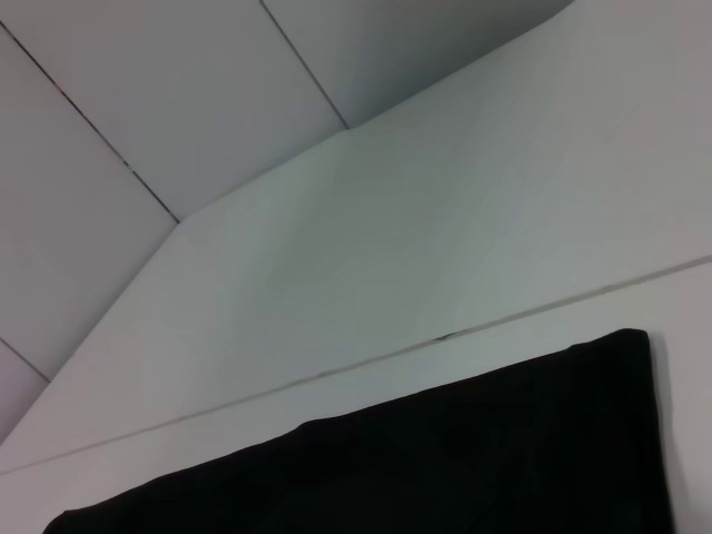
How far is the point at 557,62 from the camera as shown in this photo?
76.4cm

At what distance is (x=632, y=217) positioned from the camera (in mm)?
462

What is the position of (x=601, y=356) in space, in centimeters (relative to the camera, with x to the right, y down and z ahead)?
(13.1, 4.8, 37.2)

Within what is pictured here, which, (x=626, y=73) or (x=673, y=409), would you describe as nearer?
(x=673, y=409)

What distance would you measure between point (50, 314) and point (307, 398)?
26.63 inches

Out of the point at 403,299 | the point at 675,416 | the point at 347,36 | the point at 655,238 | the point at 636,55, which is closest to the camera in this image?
the point at 675,416

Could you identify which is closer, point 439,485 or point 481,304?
point 439,485

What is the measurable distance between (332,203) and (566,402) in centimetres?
53.9

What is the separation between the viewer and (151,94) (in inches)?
43.97

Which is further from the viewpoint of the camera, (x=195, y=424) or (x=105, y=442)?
(x=105, y=442)

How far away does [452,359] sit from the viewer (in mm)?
458

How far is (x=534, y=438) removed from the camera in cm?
35.4

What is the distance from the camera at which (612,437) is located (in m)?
0.33

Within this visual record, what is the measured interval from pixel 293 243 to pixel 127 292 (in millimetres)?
436

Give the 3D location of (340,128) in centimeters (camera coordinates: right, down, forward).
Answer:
(-3.5, -22.8, 108.8)

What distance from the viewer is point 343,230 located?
29.97 inches

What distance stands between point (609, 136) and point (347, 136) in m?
0.54

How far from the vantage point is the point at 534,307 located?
44.9cm

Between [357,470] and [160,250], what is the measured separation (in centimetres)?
86.9

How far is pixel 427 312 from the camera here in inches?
20.64

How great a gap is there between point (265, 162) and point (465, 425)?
2.767ft

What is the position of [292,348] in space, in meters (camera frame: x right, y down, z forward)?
(-0.064, 0.072, 0.613)

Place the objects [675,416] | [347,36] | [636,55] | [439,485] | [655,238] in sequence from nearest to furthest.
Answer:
[675,416] < [439,485] < [655,238] < [636,55] < [347,36]
